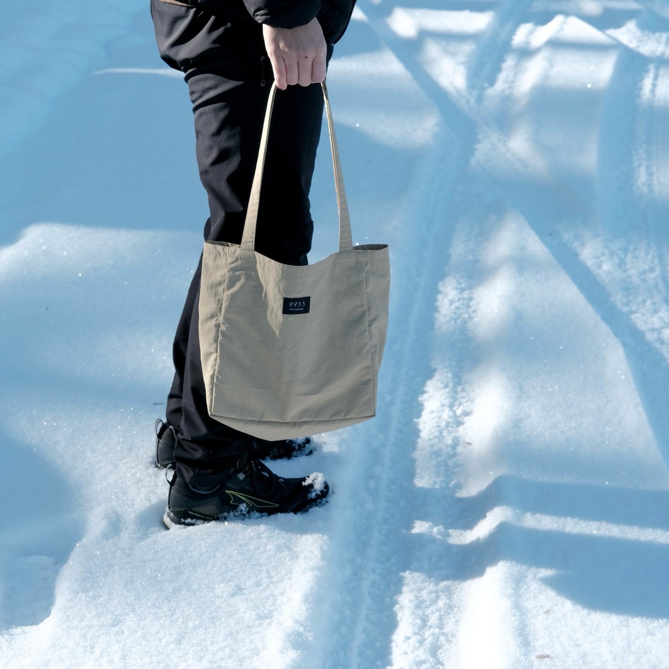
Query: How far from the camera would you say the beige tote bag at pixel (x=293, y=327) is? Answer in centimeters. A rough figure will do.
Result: 164 cm
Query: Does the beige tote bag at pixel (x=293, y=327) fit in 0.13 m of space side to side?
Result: nope
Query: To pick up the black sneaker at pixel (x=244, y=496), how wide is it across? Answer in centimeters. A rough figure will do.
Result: 10 cm
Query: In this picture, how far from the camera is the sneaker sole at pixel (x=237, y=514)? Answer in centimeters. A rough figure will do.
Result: 191 cm
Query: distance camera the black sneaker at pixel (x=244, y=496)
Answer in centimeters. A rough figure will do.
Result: 190 cm
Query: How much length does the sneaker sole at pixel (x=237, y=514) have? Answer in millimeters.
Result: 296 mm
